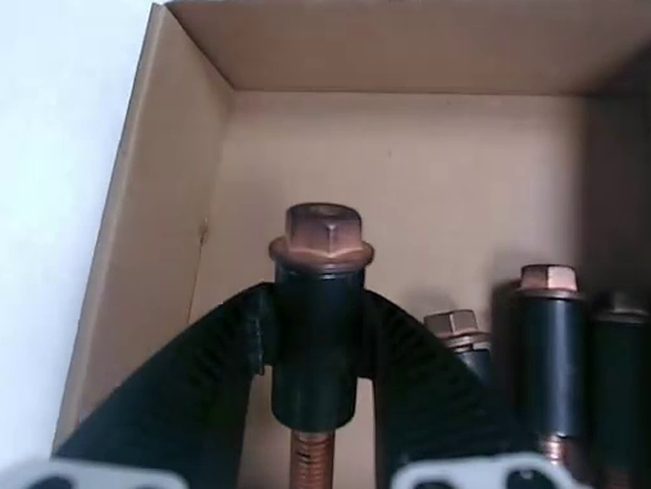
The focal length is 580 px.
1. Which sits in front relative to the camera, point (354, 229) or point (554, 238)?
point (354, 229)
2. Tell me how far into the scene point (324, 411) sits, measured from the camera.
13.2cm
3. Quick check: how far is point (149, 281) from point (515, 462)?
12.0cm
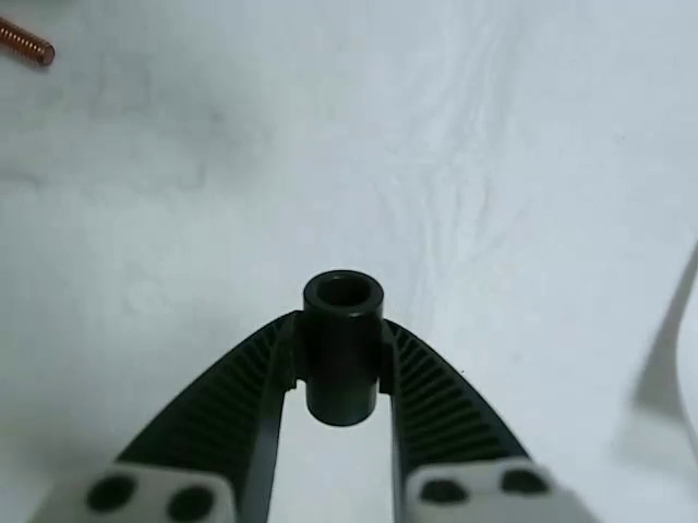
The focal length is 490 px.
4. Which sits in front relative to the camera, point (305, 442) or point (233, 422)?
point (233, 422)
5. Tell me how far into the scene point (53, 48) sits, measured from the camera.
18.7cm
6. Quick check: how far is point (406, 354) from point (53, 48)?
17.8cm
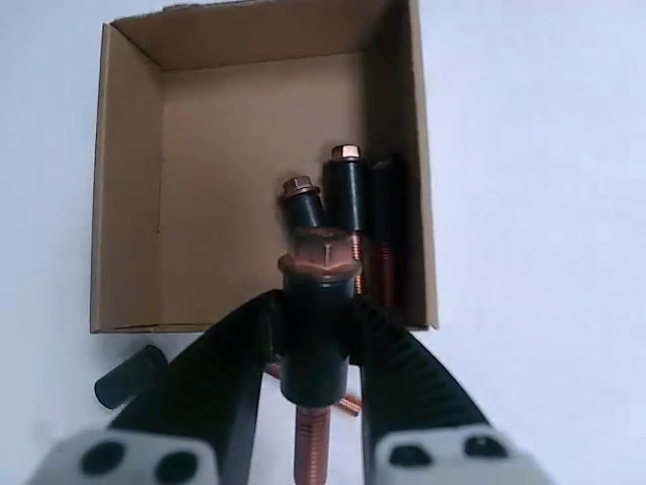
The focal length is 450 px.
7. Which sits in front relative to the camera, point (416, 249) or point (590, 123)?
point (416, 249)
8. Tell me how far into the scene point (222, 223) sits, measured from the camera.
25.4cm
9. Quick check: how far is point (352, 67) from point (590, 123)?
12.8cm
